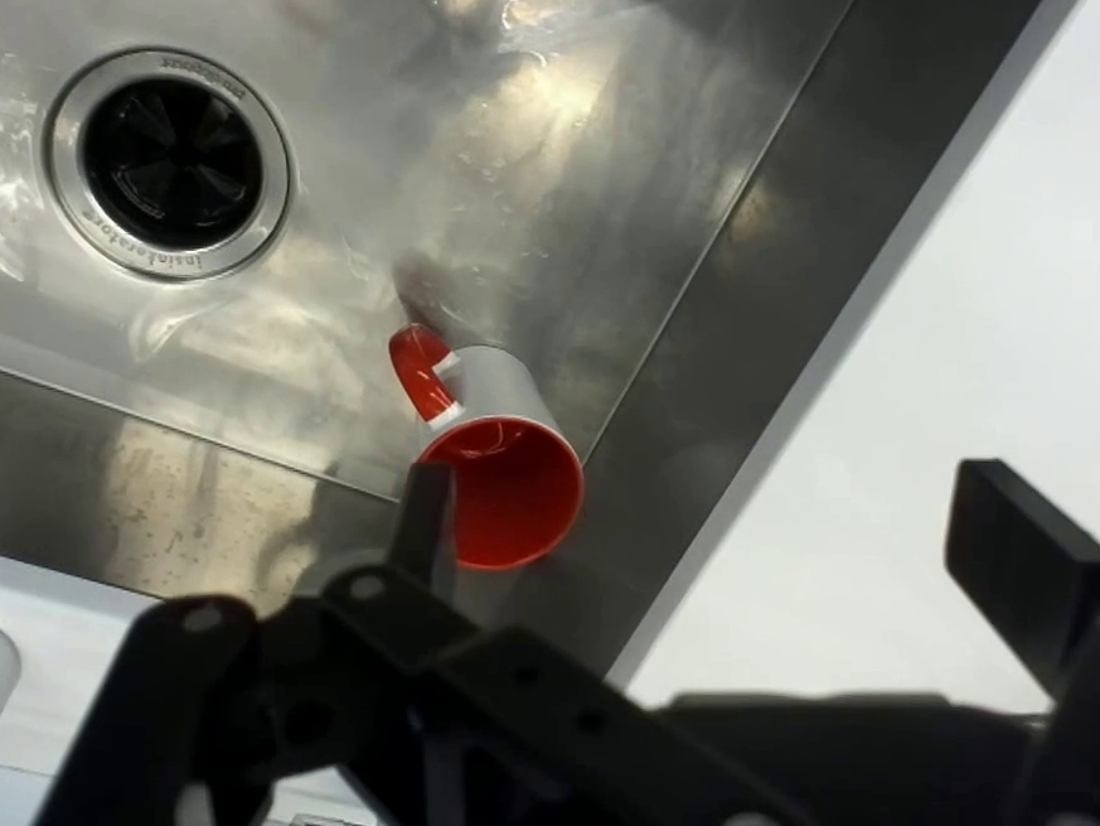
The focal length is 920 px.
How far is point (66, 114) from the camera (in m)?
0.46
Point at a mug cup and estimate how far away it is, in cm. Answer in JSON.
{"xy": [531, 502], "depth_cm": 48.6}
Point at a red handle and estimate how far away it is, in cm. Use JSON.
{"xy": [418, 351], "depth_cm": 45.3}
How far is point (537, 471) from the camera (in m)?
0.49
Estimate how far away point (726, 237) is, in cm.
52.8
